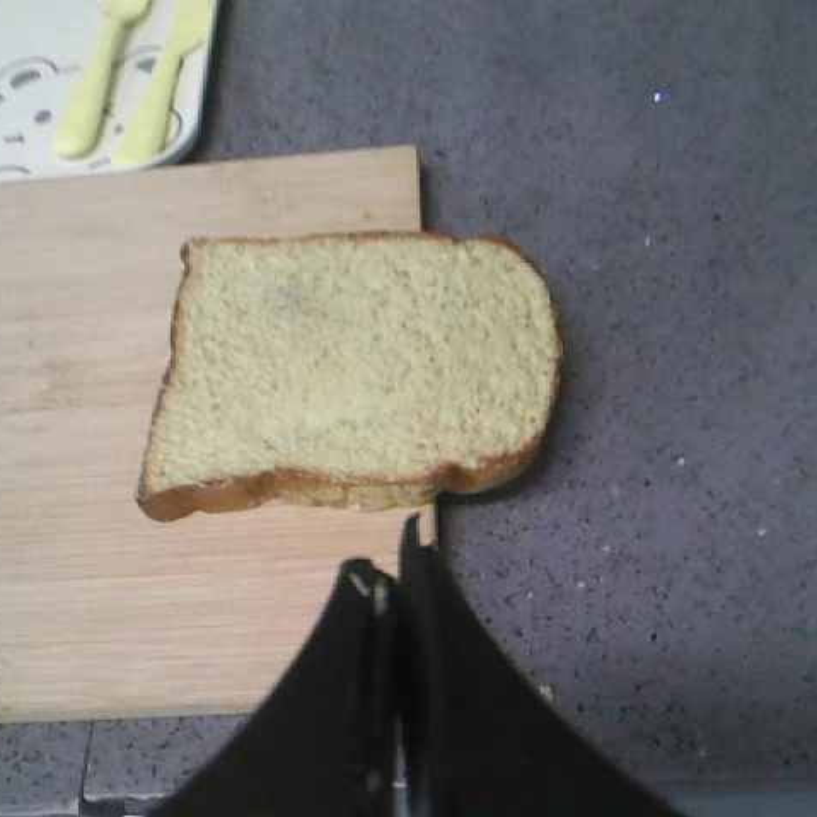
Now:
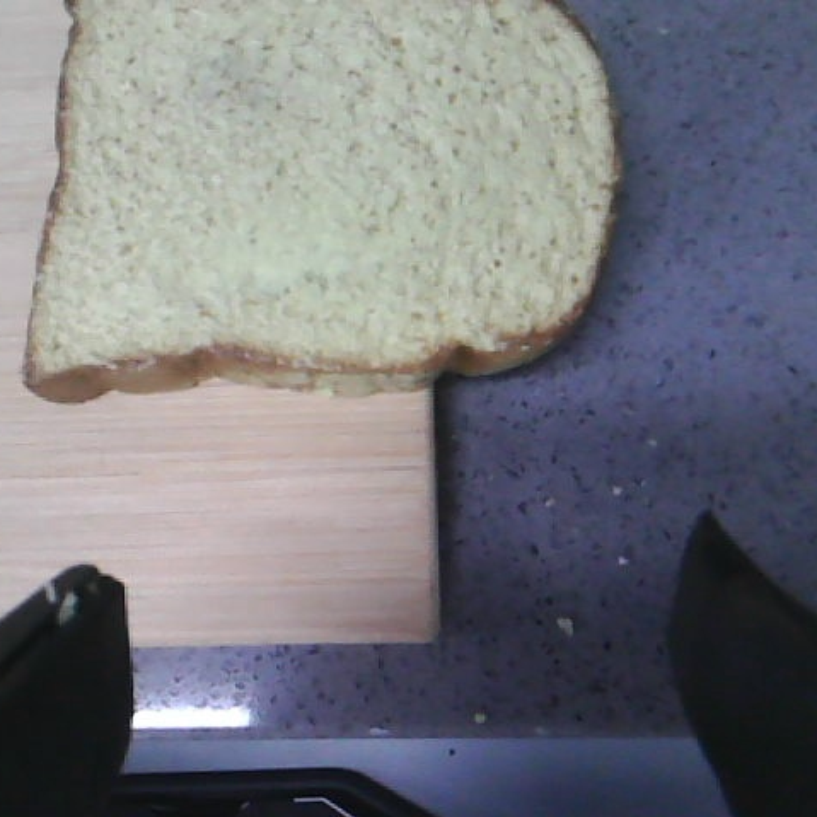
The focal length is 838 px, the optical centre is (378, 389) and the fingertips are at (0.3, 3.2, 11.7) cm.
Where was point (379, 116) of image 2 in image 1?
[393, 318]
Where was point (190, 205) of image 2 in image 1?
[261, 377]
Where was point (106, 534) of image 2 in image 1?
[185, 617]
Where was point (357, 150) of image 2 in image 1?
[378, 340]
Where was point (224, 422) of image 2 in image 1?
[279, 531]
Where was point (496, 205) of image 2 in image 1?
[475, 372]
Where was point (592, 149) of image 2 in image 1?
[541, 336]
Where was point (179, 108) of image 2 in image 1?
[256, 317]
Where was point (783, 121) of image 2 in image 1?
[686, 323]
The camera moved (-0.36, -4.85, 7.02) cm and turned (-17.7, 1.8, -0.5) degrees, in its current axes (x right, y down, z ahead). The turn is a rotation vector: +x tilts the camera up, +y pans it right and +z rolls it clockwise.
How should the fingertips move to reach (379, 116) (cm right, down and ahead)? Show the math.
Same point in image 1: (393, 318)
Lens distortion: small
With the camera's turn undone = (393, 318) rotated by (17.7, -1.8, 0.5) degrees = (368, 41)
Parallax in y = 41 - 116 = -75 px
Pixels from centre = 41 - 389 = -348 px
Depth = (focal length * move down - pixels from centre * move ahead) / parallax = (838 * (-4.85) - (-348) * 7.02) / (-75) = (-4064.3 - (-2442.96)) / (-75) = -1621.34 / (-75) = 21.6 cm
Right of the camera = (x - centre x) * depth / focal length = (379 - 378) * 21.6 / 838 = 0.0 cm
Down from the camera = (y - centre y) * depth / focal length = (116 - 389) * 21.6 / 838 = -7.0 cm
From the fingertips = (right, down, depth) - fingertips = (0.0, -7.0, 21.6) - (0.3, 3.2, 11.7) = (-0.3, -10.2, 9.9) cm
Between the fingers? no
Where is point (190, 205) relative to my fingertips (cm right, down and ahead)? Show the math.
Same point in image 1: (261, 377)
Lens distortion: small
With the camera's turn undone = (261, 377) rotated by (17.7, -1.8, 0.5) degrees = (228, 106)
Parallax in y = 106 - 205 = -99 px
Pixels from centre = 106 - 389 = -283 px
Depth = (focal length * move down - pixels from centre * move ahead) / parallax = (838 * (-4.85) - (-283) * 7.02) / (-99) = (-4064.3 - (-1986.66)) / (-99) = -2077.64 / (-99) = 21.0 cm
Right of the camera = (x - centre x) * depth / focal length = (190 - 378) * 21.0 / 838 = -4.7 cm
Down from the camera = (y - centre y) * depth / focal length = (205 - 389) * 21.0 / 838 = -4.6 cm
From the fingertips = (right, down, depth) - fingertips = (-4.7, -4.6, 21.0) - (0.3, 3.2, 11.7) = (-5.0, -7.8, 9.3) cm
Between the fingers? no
